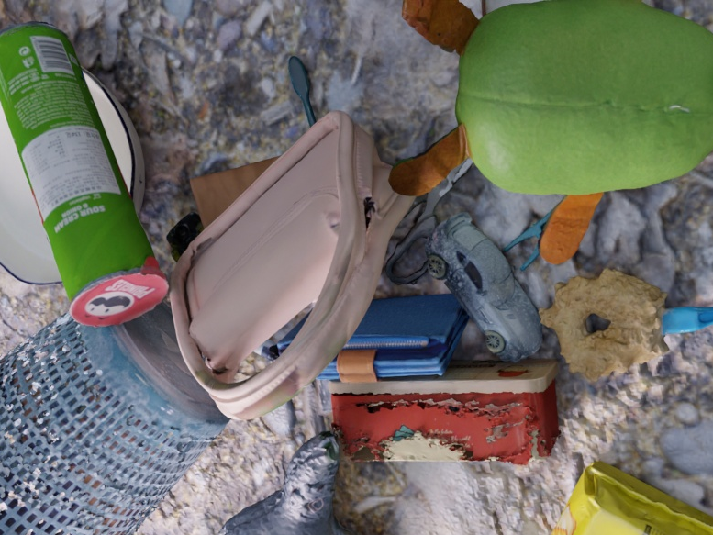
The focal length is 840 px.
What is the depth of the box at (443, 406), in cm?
65.0
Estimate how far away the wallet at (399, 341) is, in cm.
64.9
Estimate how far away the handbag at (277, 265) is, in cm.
56.5
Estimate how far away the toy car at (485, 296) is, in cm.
63.3
